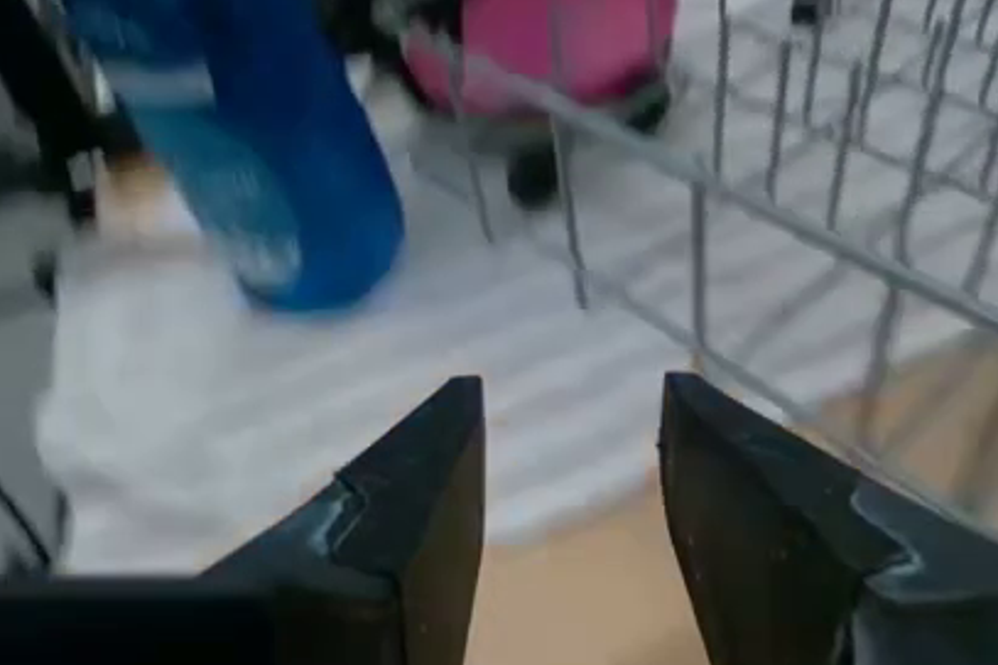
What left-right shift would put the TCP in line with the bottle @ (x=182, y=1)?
15 centimetres left
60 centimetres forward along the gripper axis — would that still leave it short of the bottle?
no
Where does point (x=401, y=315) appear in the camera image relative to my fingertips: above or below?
above
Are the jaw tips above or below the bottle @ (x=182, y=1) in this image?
below
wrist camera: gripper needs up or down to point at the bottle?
up
